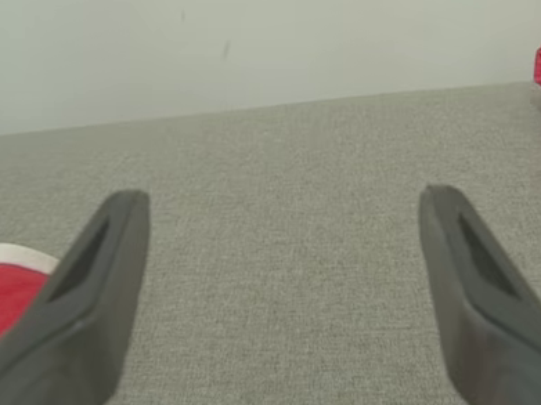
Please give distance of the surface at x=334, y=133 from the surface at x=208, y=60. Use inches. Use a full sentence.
The straight-line distance between the surface at x=334, y=133 and the surface at x=208, y=60 is 10.6 in.
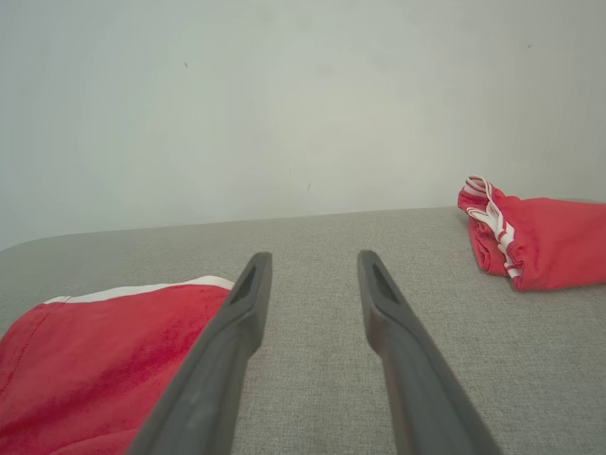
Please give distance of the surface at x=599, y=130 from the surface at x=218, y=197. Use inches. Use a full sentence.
The straight-line distance between the surface at x=599, y=130 and the surface at x=218, y=197 is 28.7 in.
